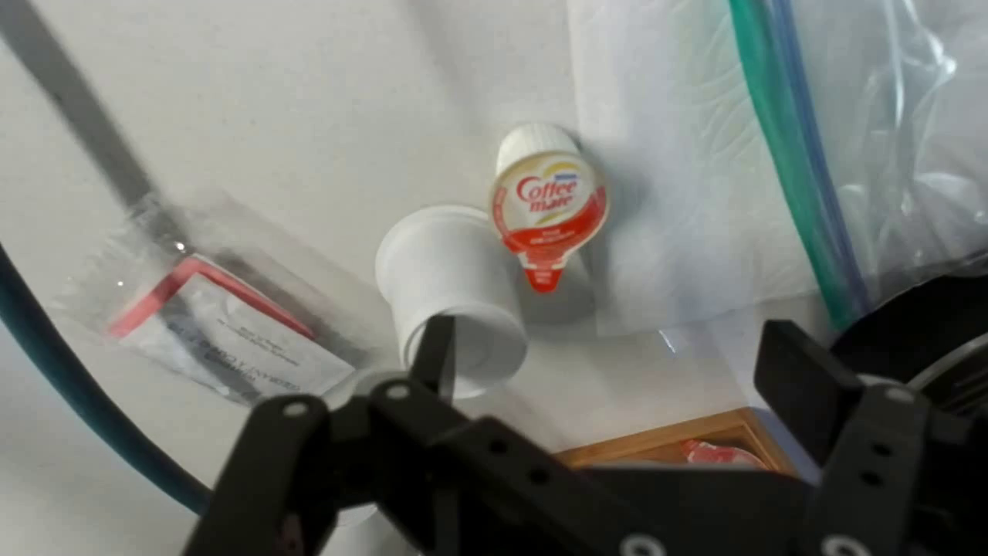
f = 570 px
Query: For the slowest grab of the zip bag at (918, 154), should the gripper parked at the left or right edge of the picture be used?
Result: left
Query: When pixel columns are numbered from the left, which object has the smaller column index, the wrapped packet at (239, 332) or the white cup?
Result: the wrapped packet
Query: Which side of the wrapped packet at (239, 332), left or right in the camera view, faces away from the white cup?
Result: left
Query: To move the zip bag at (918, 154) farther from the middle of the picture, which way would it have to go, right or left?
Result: right
